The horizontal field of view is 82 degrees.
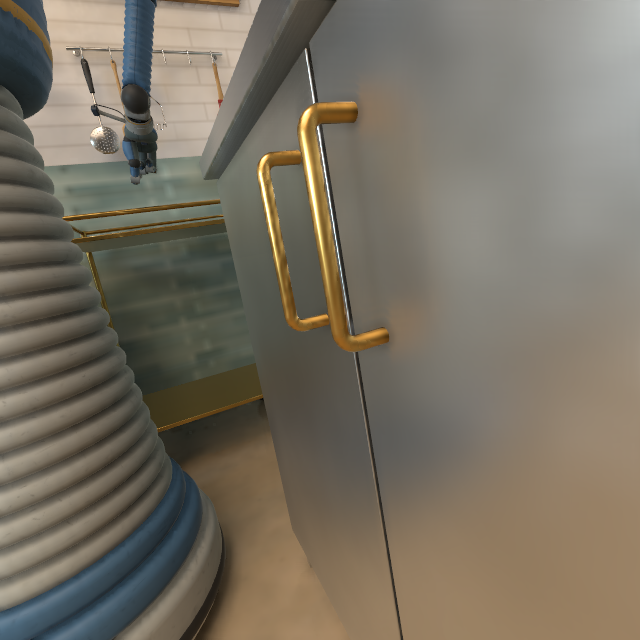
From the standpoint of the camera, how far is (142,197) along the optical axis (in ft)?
5.22

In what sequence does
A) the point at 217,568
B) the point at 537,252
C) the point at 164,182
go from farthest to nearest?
the point at 164,182
the point at 217,568
the point at 537,252

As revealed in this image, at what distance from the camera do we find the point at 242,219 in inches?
22.04

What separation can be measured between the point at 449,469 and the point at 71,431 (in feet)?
2.09

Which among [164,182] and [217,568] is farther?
[164,182]

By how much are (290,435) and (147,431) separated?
1.212 feet

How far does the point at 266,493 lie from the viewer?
3.702 ft

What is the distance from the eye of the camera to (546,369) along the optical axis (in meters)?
0.15

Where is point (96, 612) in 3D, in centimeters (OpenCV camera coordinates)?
(-36.1, 47.2, 58.8)

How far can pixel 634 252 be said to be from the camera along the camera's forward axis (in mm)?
116

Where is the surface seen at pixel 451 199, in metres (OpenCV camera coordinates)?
(0.064, -0.059, 0.178)

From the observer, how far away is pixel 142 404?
82.8 centimetres

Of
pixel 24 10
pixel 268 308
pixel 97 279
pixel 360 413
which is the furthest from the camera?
pixel 97 279

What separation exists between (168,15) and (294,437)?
1.87m

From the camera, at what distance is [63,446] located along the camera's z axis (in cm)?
59.6

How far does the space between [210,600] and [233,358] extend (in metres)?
1.18

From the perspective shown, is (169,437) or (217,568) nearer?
(217,568)

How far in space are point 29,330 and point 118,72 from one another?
143.6cm

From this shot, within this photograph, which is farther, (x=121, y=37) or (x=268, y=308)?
(x=121, y=37)

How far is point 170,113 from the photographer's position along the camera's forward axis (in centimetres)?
159.7

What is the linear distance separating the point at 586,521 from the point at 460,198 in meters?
0.15

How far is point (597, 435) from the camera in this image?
141mm

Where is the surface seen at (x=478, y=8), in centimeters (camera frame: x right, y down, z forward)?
(6.2, -12.3, 14.3)
